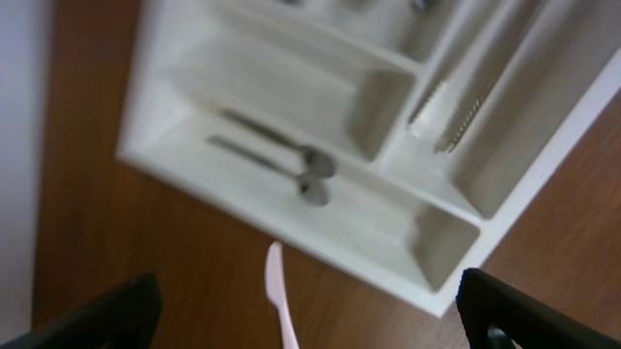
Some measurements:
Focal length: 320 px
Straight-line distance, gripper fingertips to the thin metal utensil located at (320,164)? 207 millimeters
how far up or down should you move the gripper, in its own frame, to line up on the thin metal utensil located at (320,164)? down 49 millimeters
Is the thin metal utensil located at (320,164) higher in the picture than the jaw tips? yes
